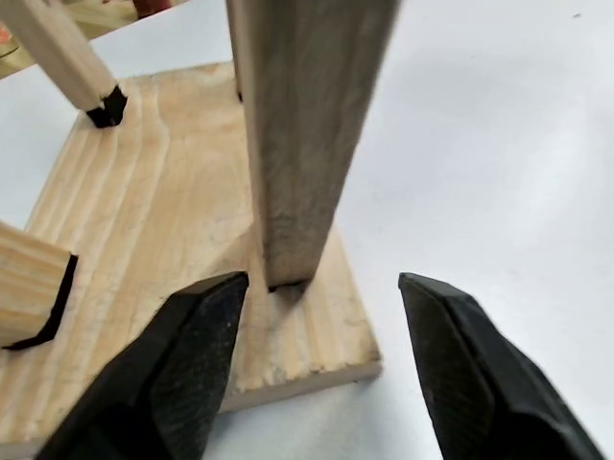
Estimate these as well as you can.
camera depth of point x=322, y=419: 10.4 cm.
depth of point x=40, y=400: 10.0 cm.
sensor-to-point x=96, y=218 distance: 15.1 cm.
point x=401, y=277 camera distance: 8.7 cm.
